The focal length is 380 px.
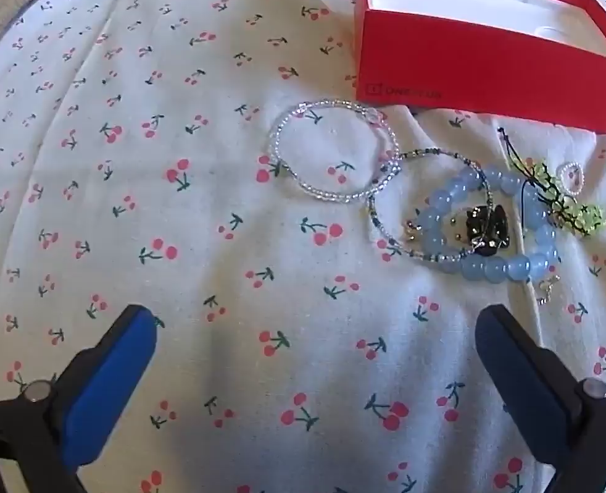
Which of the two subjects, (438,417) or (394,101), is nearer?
(438,417)

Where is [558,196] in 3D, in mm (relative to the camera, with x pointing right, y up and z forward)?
(130, 22, 161)

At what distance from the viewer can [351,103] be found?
7.61 inches

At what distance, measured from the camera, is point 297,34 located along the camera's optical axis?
0.214m

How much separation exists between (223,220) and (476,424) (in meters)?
0.146

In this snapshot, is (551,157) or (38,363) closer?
(38,363)

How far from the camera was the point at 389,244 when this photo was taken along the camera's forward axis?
0.169 m

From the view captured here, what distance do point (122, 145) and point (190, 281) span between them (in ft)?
0.317

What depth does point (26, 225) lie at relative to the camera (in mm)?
192

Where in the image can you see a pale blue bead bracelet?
[495, 267]

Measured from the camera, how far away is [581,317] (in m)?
0.146

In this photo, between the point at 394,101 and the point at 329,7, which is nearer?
the point at 394,101

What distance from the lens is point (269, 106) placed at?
19.6 centimetres

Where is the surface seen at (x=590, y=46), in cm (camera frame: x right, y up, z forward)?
(18.7, 12.3, 16.7)

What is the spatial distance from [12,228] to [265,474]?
212 mm

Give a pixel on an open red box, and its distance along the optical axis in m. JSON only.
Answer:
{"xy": [489, 59], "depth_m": 0.154}

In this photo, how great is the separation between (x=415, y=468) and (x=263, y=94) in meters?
0.200

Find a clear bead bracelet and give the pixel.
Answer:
(332, 149)

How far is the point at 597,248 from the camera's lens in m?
0.160

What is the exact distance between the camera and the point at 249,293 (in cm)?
16.2

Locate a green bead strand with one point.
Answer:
[572,201]
